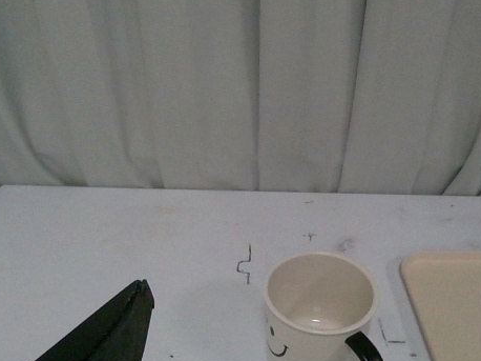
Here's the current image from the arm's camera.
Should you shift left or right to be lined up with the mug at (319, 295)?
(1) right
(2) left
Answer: 1
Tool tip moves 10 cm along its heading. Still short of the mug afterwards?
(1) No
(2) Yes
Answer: 2
